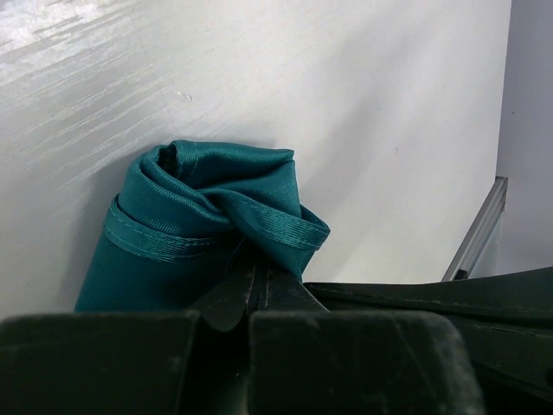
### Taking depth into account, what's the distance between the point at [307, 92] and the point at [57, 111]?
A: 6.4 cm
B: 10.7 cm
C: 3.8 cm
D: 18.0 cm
B

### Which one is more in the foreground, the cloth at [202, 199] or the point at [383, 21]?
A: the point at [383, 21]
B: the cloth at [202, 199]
B

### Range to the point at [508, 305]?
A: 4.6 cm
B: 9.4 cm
B

